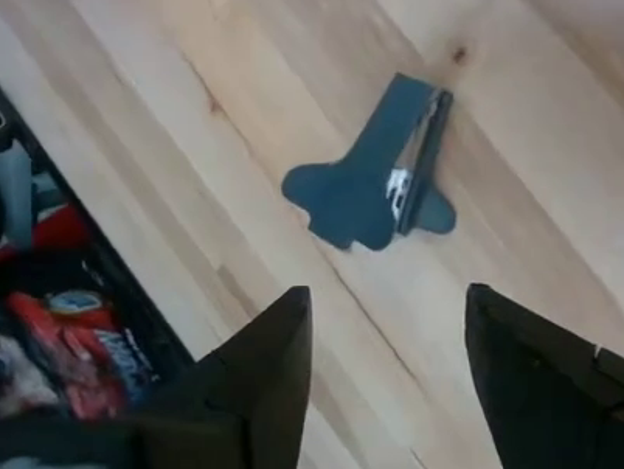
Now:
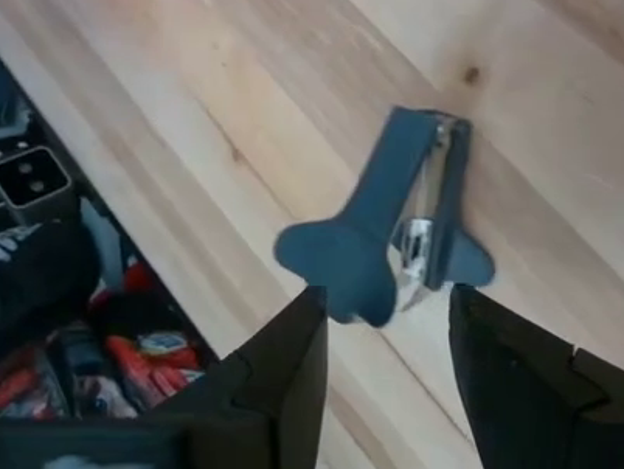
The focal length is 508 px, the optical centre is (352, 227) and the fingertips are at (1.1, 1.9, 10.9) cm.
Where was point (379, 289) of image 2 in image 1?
[377, 223]
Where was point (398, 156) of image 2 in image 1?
[398, 114]
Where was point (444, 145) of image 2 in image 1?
[431, 111]
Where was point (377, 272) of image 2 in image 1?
[377, 209]
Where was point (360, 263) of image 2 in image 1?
[364, 201]
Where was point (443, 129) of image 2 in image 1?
[432, 97]
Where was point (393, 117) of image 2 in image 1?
[394, 82]
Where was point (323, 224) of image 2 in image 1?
[329, 166]
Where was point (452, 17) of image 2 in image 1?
[449, 6]
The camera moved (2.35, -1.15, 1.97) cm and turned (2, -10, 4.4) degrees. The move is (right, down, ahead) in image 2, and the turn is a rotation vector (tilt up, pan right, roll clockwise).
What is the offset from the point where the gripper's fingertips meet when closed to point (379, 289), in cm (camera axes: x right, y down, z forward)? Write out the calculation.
Match in image 1: (377, 223)
Lens distortion: small
Corrected for the turn = (377, 223) rotated by (-2, 10, -4.4) degrees = (468, 235)
Disparity in x = 468 - 379 = 89 px
Pixels from centre = 468 - 352 = 116 px
Depth = (focal length × move right - pixels from centre × move ahead) / disparity = (508 × 2.35 - 116 × 1.97) / 89 = (1193.8 - 228.52) / 89 = 965.28 / 89 = 10.8 cm
Right of the camera = (x - centre x) × depth / focal length = (379 - 352) × 10.8 / 508 = 0.6 cm
Down from the camera = (y - centre y) × depth / focal length = (289 - 227) × 10.8 / 508 = 1.3 cm
From the fingertips = (right, down, depth) - fingertips = (0.6, 1.3, 10.8) - (1.1, 1.9, 10.9) = (-0.5, -0.6, -0.1) cm
Between the fingers? yes
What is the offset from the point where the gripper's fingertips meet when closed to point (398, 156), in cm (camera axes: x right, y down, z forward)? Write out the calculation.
Match in image 1: (398, 114)
Lens distortion: small
Corrected for the turn = (398, 114) rotated by (-2, 10, -4.4) degrees = (481, 123)
Disparity in x = 481 - 398 = 83 px
Pixels from centre = 481 - 352 = 129 px
Depth = (focal length × move right - pixels from centre × move ahead) / disparity = (508 × 2.35 - 129 × 1.97) / 83 = (1193.8 - 254.13) / 83 = 939.67 / 83 = 11.3 cm
Right of the camera = (x - centre x) × depth / focal length = (398 - 352) × 11.3 / 508 = 1.0 cm
Down from the camera = (y - centre y) × depth / focal length = (156 - 227) × 11.3 / 508 = -1.6 cm
From the fingertips = (right, down, depth) - fingertips = (1.0, -1.6, 11.3) - (1.1, 1.9, 10.9) = (-0.1, -3.5, 0.4) cm
Between the fingers? no
